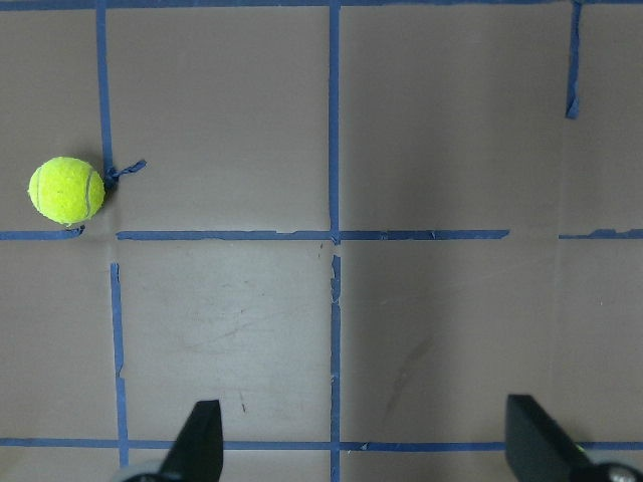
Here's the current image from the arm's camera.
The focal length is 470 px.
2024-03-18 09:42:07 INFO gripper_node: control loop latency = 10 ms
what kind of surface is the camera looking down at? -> a flat, grayish surface with blue lines
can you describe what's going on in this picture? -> A camera looks down at a grayish surface marked into a grid with blue tape, some of it torn or missing. A bright tennis ball sits near the upper left, and two dark gripper fingers poke in at the bottom.
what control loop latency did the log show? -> The log showed a control loop latency of 10 ms.
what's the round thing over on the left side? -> a yellow-green tennis ball
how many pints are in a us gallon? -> There are 8 pints in a US gallon.
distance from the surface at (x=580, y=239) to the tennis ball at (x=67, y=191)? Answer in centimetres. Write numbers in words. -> fifty-two centimetres
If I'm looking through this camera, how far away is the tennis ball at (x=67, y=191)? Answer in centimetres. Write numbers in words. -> forty-four centimetres
